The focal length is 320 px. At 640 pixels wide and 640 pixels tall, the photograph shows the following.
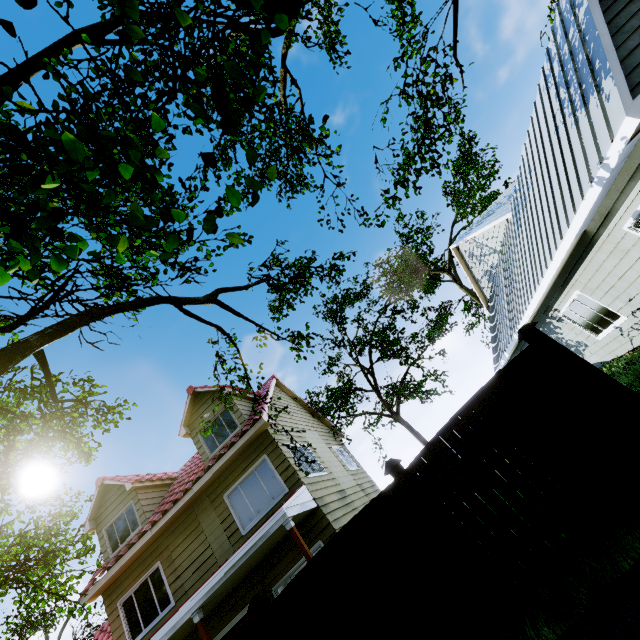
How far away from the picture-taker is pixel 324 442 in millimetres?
15039

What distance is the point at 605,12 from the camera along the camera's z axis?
6.10 meters

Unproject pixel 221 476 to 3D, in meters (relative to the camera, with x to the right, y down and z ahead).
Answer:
(-3.37, 5.35, 10.95)

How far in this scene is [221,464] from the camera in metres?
10.6

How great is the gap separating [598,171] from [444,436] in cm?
566

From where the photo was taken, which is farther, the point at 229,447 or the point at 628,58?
the point at 229,447

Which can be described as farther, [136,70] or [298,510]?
[298,510]

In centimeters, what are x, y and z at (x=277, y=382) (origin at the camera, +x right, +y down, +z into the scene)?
(-215, 316, 1619)

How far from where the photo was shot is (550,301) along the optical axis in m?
10.9

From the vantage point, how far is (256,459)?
10719 millimetres

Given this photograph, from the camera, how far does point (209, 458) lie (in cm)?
1135

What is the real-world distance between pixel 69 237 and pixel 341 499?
11.6 m

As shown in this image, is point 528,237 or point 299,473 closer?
point 299,473

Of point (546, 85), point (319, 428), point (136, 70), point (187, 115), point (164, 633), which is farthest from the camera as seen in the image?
point (319, 428)

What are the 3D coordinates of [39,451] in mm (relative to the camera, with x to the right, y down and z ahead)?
(-6725, 3153, 7672)

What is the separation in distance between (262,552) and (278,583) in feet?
4.69

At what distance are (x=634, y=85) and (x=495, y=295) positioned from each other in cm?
1455

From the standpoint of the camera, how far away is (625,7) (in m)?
5.98

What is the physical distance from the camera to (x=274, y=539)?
850cm

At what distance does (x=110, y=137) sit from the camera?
1865 millimetres

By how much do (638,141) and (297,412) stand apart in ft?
46.0

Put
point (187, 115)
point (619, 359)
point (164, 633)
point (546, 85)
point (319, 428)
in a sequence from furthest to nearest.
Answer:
point (319, 428) → point (619, 359) → point (546, 85) → point (164, 633) → point (187, 115)

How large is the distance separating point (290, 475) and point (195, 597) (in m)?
3.64
